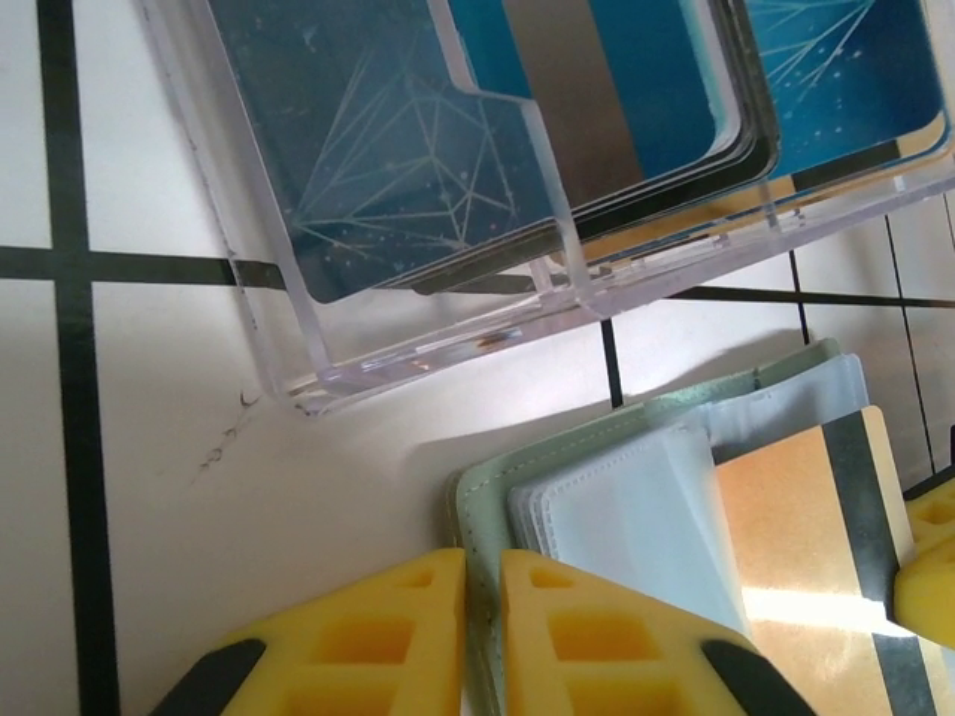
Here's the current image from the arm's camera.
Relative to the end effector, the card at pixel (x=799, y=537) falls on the right.
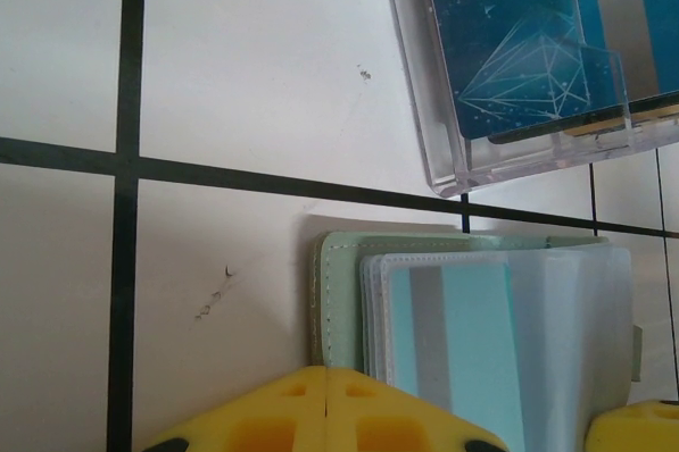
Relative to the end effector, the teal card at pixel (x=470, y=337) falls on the right.
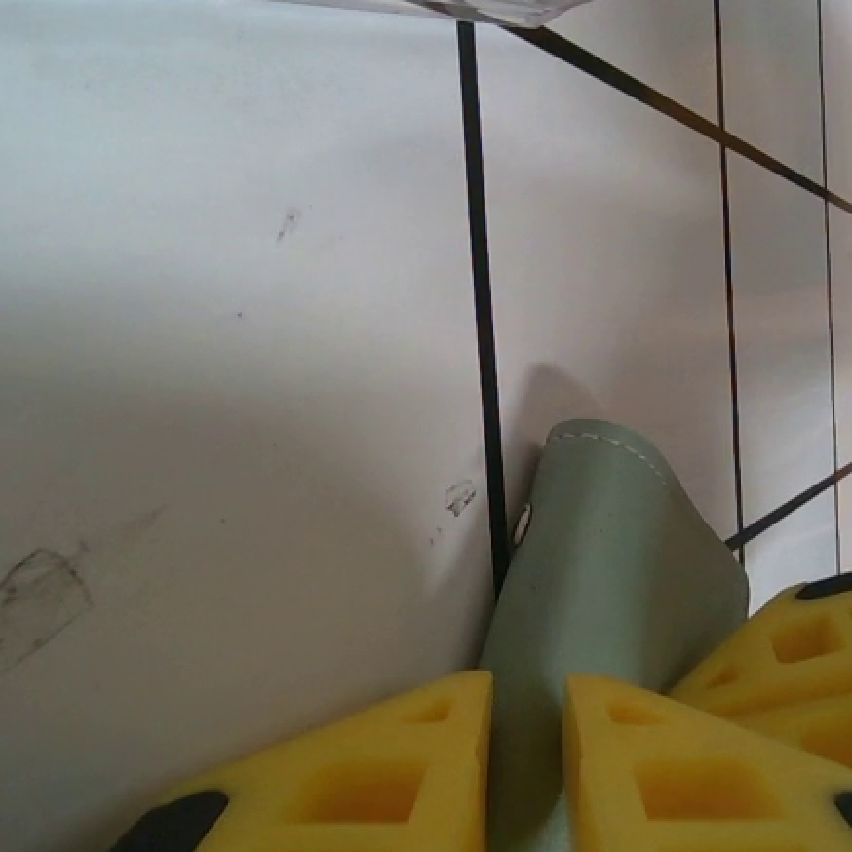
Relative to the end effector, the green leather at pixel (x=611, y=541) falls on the right.
